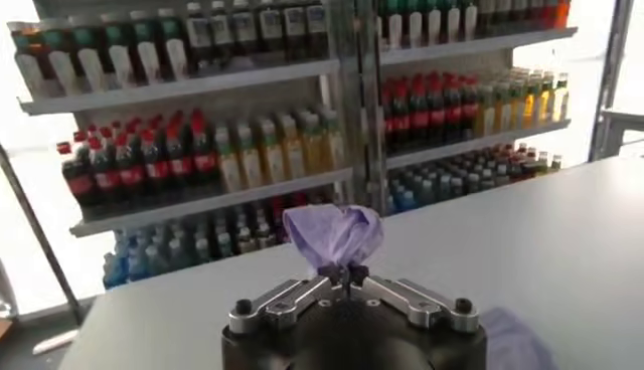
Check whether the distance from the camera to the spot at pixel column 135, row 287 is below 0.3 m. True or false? False.
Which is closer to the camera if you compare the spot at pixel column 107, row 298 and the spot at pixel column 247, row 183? The spot at pixel column 107, row 298.
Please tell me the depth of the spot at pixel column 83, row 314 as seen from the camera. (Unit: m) Roughly 0.960 m.
